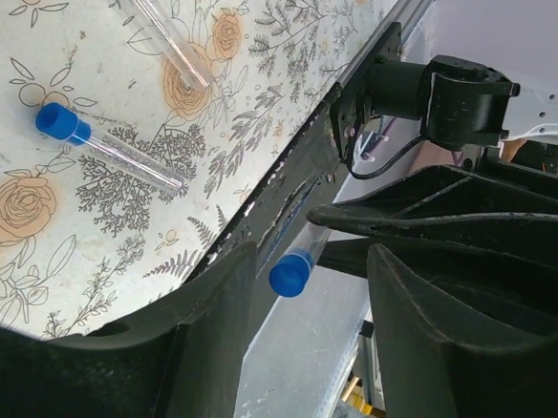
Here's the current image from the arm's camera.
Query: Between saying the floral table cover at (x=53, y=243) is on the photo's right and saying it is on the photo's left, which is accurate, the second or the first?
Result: the second
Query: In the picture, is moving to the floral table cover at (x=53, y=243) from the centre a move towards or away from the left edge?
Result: towards
